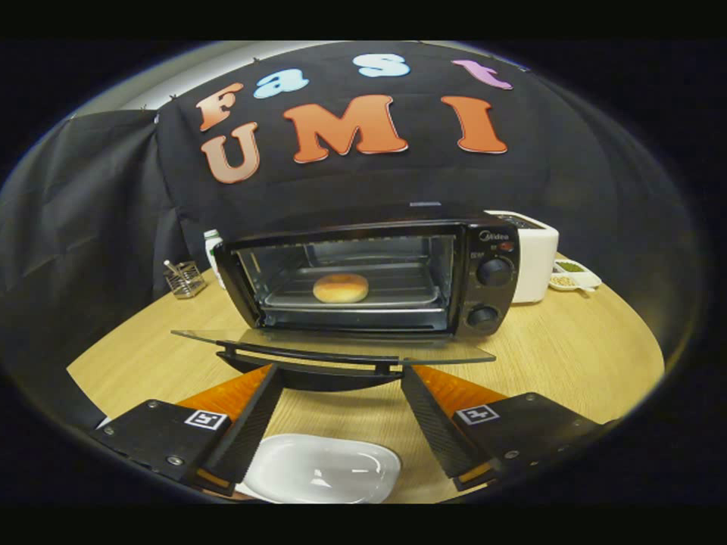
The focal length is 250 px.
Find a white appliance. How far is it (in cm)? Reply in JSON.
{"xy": [536, 255], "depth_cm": 30.0}
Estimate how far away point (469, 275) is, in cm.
23.3
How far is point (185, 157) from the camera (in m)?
0.906
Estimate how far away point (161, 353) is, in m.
0.372
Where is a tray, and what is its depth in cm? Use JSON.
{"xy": [405, 295], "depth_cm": 32.0}
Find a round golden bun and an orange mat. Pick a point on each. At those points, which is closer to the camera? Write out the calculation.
Round golden bun: pixel (340, 288), depth ~ 31.6 cm
Orange mat: pixel (229, 393), depth ~ 10.5 cm
Depths: 10.5 < 31.6
Closer: orange mat
